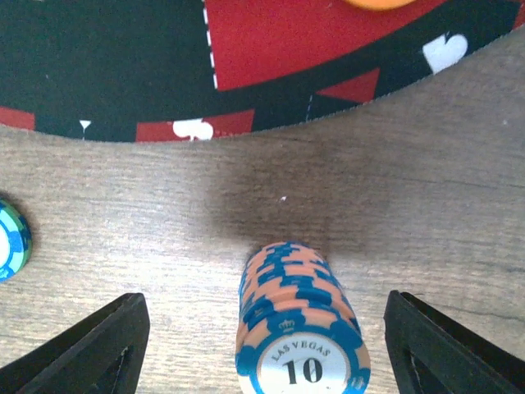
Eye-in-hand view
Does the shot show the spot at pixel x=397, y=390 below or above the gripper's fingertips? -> below
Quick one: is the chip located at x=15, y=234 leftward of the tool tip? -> yes
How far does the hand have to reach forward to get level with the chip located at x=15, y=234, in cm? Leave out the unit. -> 4.0
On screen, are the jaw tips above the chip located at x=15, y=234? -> no
